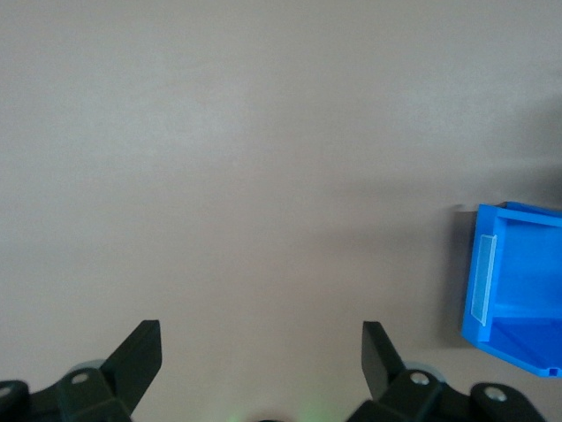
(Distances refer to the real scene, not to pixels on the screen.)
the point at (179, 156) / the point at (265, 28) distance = 24.2 cm
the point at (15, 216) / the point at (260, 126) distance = 45.1 cm
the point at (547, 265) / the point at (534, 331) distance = 11.4 cm
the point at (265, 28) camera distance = 53.0 cm
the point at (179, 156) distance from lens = 56.7 cm
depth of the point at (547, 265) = 57.9 cm
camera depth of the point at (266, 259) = 59.2 cm
